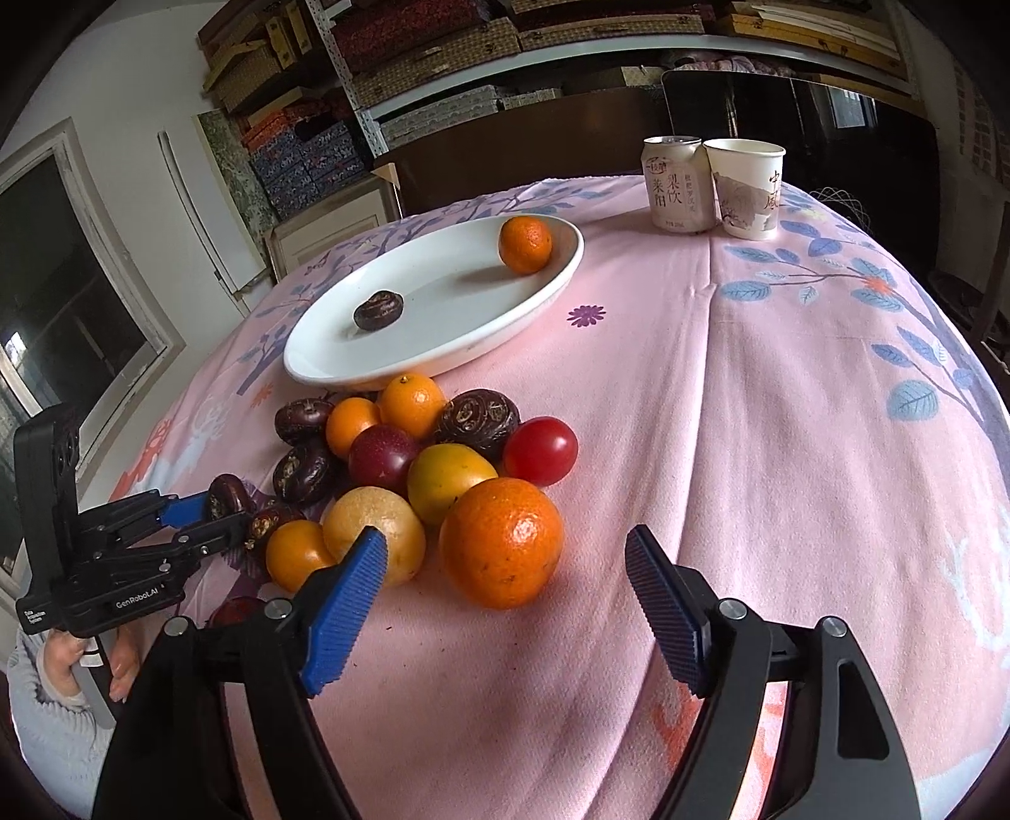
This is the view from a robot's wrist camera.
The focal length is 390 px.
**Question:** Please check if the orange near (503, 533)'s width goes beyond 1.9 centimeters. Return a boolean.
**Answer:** True

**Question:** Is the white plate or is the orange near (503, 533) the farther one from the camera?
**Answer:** The white plate.

